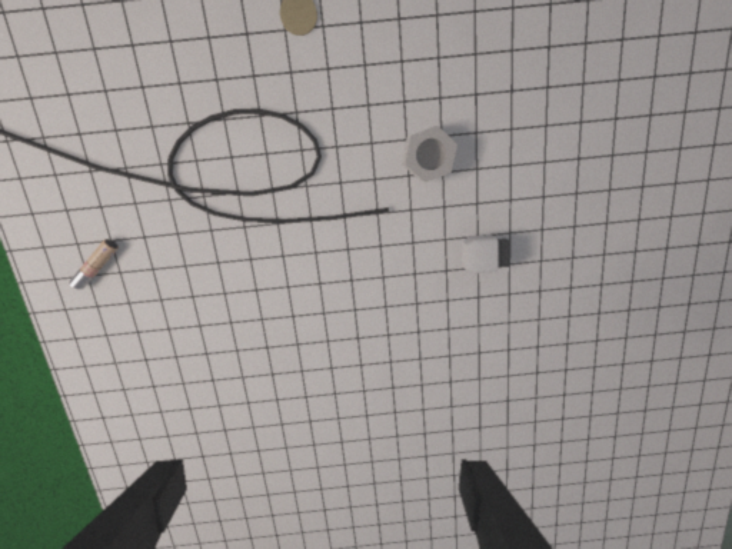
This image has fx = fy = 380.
The plug at pixel (485, 253) is how far from the camera?
270 mm, roughly.
Can you tell how far the coin at pixel (298, 16) is from the camera?
Approximately 240 mm.
distance from camera to the nut at pixel (443, 147)?
255 mm.
How far does the camera sit from the spot at pixel (731, 536)?
Its depth is about 447 mm.
camera to the spot at pixel (62, 536) distance pls
Depth: 1364 mm.
Please tell me the depth of the battery at pixel (93, 263) as seen from the camera.
I'd say 272 mm.
Need the farther of the spot at pixel (5, 365) and the spot at pixel (356, 166) from the camera.
The spot at pixel (5, 365), by depth.
